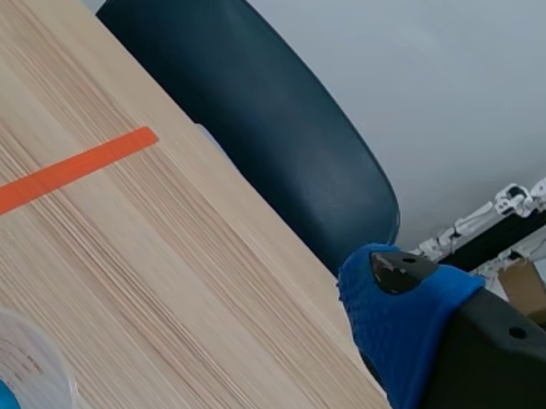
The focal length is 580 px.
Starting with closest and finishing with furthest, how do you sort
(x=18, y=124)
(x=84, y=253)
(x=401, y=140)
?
(x=84, y=253) < (x=18, y=124) < (x=401, y=140)

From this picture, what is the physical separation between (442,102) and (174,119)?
116.1cm

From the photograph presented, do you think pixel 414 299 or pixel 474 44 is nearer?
pixel 414 299

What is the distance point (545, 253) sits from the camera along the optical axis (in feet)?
8.05

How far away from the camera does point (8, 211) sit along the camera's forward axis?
399 mm

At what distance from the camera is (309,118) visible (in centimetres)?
66.4

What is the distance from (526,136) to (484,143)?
10.9cm

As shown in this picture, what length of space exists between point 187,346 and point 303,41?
1.11 meters

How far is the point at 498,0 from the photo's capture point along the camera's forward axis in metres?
1.39

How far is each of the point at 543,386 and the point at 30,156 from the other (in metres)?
0.44

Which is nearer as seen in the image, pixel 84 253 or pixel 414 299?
pixel 414 299

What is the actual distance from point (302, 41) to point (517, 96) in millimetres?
606

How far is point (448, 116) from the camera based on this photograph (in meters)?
1.64

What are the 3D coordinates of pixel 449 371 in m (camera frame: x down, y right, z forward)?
(0.027, 0.028, 0.094)

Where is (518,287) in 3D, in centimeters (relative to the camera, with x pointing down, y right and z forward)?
(35.1, 101.8, 248.7)

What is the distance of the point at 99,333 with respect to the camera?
0.39 metres

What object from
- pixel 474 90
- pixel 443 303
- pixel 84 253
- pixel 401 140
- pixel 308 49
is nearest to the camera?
pixel 443 303

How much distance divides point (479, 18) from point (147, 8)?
998mm

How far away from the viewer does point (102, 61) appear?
1.884ft

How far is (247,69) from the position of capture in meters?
0.66

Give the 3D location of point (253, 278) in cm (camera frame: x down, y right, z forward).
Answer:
(6.9, -1.8, 53.1)

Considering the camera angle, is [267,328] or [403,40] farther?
[403,40]

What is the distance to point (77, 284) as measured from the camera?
1.323 ft
